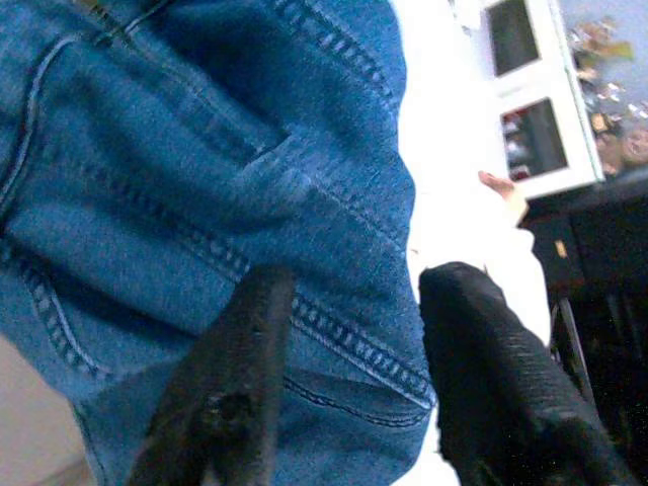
Give the depth of pixel [117, 306] relative to the camera. (in mm) Answer: 138
Need depth of pixel [258, 215] from the camera. (in mm) Answer: 118
How far away does pixel [380, 263] sit from the point where this was shot, in mm? Answer: 121
Which sits further from the lens, pixel [237, 289] or pixel [49, 180]? Answer: pixel [49, 180]
How far is pixel [23, 296] from me, looking through this camera, in mm? Answer: 142
Quick check: how far is pixel [49, 180] from pixel [117, 306], in mm? Answer: 46
Estimate the distance between the camera and pixel [352, 299]. (in mm) Answer: 122
